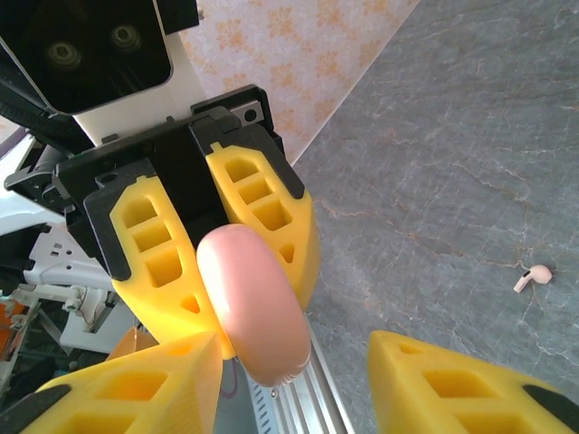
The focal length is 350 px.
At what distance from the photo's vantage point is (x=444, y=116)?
466 mm

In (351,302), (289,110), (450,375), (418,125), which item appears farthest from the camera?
(289,110)

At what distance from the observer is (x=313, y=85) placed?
2.367 feet

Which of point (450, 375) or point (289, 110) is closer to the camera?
point (450, 375)

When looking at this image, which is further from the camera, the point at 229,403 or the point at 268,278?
the point at 229,403

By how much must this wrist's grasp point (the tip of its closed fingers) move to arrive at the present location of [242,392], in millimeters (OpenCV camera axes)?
(-80, 247, 462)

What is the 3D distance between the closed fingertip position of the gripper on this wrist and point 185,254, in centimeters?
4.3

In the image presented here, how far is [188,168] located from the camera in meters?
0.15

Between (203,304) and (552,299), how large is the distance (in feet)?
1.04

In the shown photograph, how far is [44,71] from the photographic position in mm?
102

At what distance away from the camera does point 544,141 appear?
1.160ft

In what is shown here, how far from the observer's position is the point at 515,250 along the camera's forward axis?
1.096ft

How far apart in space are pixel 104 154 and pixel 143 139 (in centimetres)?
1.5

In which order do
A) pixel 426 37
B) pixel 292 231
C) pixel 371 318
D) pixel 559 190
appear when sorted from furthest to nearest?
1. pixel 426 37
2. pixel 371 318
3. pixel 559 190
4. pixel 292 231

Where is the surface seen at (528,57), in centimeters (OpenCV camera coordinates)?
(27.2, -18.1, 40.5)

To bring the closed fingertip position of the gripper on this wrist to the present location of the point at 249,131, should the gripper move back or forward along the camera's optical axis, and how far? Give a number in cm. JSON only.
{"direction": "forward", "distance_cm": 4.4}

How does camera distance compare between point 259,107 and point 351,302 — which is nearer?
point 259,107

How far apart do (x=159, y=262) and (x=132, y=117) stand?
0.07 m

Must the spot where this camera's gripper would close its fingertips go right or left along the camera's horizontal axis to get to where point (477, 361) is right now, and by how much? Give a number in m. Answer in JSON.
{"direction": "right", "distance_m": 0.038}

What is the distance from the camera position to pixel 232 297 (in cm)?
8.7

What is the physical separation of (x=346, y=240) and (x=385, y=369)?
0.44 metres

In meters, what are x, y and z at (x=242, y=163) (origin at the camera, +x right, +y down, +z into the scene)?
(-0.019, -0.019, 0.131)

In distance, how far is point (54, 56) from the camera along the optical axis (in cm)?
10.1

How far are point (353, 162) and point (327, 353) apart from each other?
29.3 cm

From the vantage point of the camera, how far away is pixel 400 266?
16.76 inches

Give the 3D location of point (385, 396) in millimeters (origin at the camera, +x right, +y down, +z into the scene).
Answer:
(20, 40, 77)

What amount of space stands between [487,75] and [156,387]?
50.3cm
